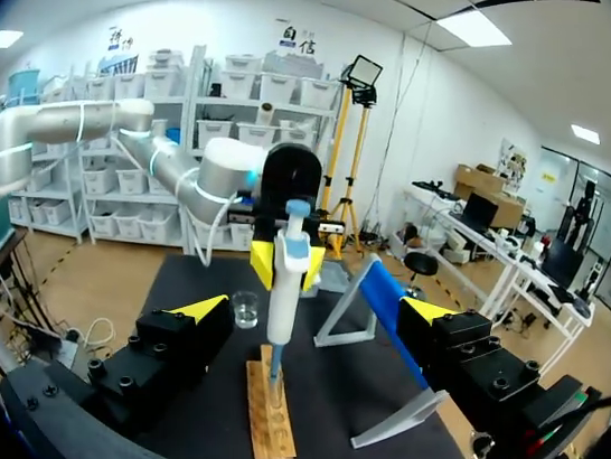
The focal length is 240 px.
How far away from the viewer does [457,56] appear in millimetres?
1931

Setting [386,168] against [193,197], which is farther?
[386,168]

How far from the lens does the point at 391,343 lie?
0.567 metres

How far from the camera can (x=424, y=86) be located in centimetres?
221.6

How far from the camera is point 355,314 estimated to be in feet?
2.188

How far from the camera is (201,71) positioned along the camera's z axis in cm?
137.5

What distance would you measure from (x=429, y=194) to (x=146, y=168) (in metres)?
2.367

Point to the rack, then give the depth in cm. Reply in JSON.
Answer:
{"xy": [269, 409], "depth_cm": 30.9}

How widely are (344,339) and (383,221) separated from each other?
2577mm

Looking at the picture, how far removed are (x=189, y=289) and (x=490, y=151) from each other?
13.948ft

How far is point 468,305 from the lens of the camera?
185.0 centimetres

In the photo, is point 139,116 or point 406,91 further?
point 406,91

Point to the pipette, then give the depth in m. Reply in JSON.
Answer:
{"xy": [285, 292], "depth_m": 0.183}

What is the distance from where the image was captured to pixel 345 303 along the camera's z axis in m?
0.490

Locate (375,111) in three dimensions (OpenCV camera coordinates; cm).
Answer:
(75.4, -128.0, 226.1)

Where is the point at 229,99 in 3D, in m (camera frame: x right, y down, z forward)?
(-0.584, -0.974, 1.526)

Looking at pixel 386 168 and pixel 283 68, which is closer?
pixel 283 68

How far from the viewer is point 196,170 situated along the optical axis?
1.448 ft

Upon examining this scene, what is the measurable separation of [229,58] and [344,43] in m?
1.236
